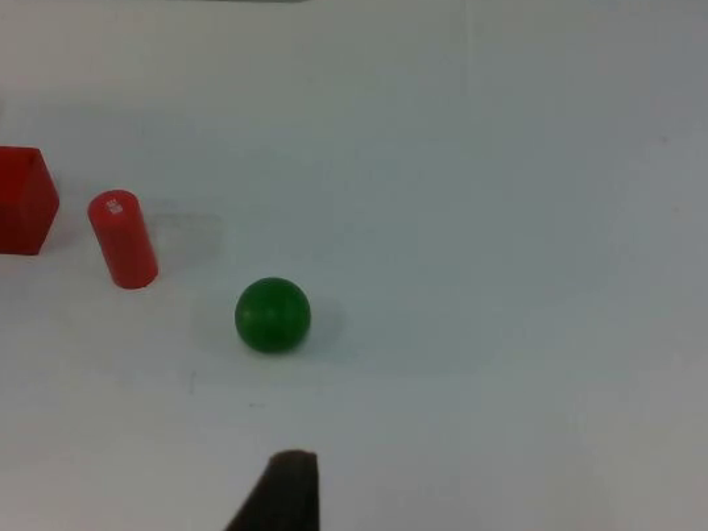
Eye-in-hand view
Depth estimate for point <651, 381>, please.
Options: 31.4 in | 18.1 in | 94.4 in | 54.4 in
18.1 in
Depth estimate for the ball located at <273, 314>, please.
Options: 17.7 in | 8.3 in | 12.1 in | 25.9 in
17.7 in
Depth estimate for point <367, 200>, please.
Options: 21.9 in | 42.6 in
21.9 in
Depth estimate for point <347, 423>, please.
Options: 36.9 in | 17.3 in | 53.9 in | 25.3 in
17.3 in
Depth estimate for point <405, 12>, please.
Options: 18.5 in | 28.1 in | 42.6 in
28.1 in
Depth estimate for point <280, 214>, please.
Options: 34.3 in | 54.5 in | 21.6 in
21.6 in
